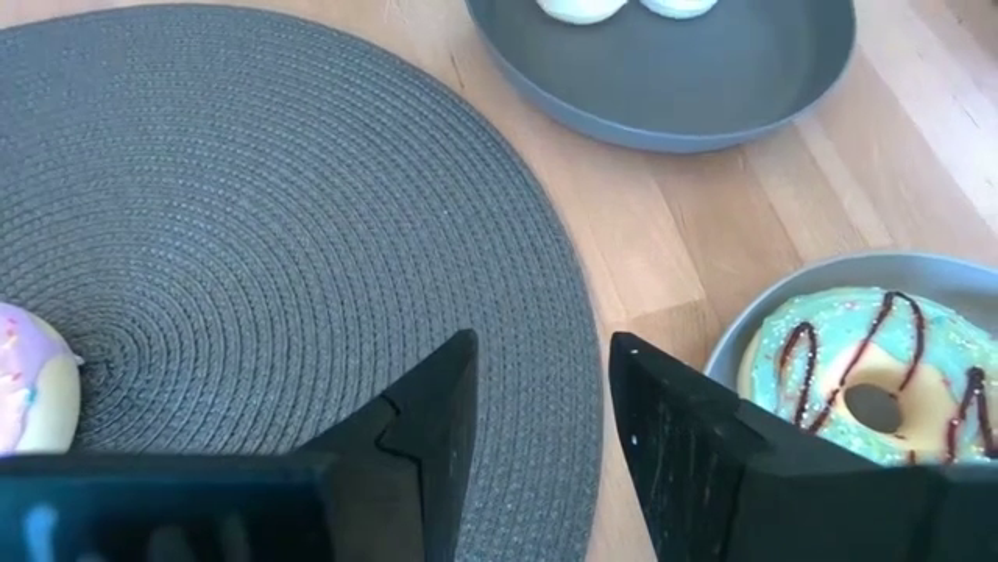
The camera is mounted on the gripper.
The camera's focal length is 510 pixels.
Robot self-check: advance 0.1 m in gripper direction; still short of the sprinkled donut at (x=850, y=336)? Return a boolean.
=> false
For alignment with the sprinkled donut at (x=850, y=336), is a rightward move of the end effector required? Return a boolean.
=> true
